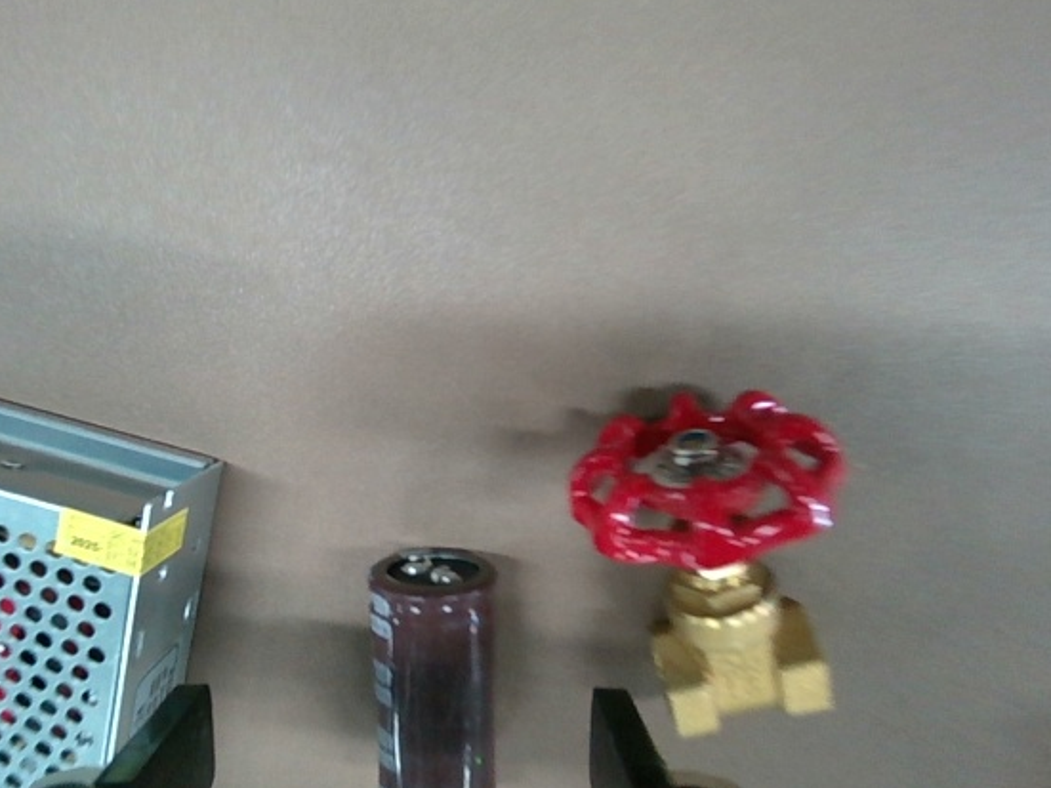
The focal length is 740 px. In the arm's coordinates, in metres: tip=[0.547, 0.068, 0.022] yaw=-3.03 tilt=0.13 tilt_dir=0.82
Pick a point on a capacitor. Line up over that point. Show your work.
Capacitor: pixel (433, 621)
Spot straight below the gripper: (403, 724)
Error right in the picture: about 0.007 m
Error up in the picture: about 0.024 m
Picture right, in the arm's axes = (cos(yaw), sin(yaw)) = (cos(-3.03), sin(-3.03)) = (-0.994, -0.111)
Picture up, in the arm's axes = (-sin(yaw), cos(yaw)) = (0.111, -0.994)
Move = error right * picture right + error up * picture up = 0.007 * (-0.994, -0.111) + 0.024 * (0.111, -0.994) = (-0.004, -0.025) m
Goal = tip + move = (0.547, 0.068) + (-0.004, -0.025) = (0.543, 0.043) m
Distance to move = sqrt((-0.004)^2 + (-0.025)^2) = 0.025 m
Lined up before the move (within 0.02 m)? 0.025 >= 0.02, so no
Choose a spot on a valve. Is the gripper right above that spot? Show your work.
Valve: pixel (697, 491)
Spot straight below the gripper: (403, 724)
Error right in the picture: about 0.059 m
Error up in the picture: about 0.059 m
Picture right, in the arm's axes = (cos(yaw), sin(yaw)) = (cos(-3.03), sin(-3.03)) = (-0.994, -0.111)
Picture up, in the arm's axes = (-sin(yaw), cos(yaw)) = (0.111, -0.994)
Move = error right * picture right + error up * picture up = 0.059 * (-0.994, -0.111) + 0.059 * (0.111, -0.994) = (-0.052, -0.065) m
Goal = tip + move = (0.547, 0.068) + (-0.052, -0.065) = (0.495, 0.003) m
Distance to move = sqrt((-0.052)^2 + (-0.065)^2) = 0.083 m
Lined up (within 0.02 m)? 0.083 >= 0.02, so no
